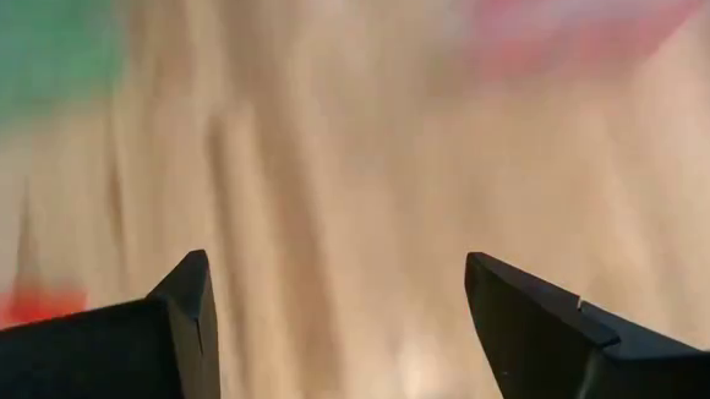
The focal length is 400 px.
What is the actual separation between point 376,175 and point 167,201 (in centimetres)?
18.6

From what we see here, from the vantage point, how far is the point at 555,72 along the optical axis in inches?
11.51

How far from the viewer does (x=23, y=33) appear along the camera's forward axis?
1.322ft

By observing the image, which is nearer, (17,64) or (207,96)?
(207,96)

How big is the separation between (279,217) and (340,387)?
0.138 metres

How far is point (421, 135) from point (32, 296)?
0.381 m

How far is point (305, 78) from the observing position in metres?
0.333

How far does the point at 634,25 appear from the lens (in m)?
0.285

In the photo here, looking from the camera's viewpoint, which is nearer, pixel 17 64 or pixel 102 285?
pixel 102 285

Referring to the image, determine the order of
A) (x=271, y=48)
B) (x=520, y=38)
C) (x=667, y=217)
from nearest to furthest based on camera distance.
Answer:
(x=667, y=217)
(x=520, y=38)
(x=271, y=48)

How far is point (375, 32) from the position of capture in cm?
32.6

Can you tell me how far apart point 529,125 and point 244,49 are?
0.807ft

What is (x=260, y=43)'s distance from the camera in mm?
347

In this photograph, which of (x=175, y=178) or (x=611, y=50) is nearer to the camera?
(x=611, y=50)

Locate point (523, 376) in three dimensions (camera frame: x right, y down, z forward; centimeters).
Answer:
(3.3, 3.5, 7.7)

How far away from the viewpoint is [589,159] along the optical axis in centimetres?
28.0

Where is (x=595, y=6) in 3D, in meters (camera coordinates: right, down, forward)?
(0.178, -0.143, 0.293)

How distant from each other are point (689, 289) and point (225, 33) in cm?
40.6

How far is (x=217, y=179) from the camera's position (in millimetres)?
338

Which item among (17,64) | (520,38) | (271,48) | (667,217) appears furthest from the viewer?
(17,64)

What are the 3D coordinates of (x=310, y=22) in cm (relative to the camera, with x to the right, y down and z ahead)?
(-3.8, -15.2, 33.9)

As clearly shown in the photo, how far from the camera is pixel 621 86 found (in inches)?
11.10

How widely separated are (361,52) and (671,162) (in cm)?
23.8
